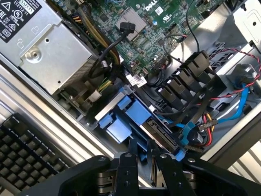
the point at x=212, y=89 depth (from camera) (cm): 27
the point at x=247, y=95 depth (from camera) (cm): 22
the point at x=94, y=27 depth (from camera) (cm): 22
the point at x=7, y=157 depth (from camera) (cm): 32
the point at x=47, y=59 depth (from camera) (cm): 17
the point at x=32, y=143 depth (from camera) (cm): 31
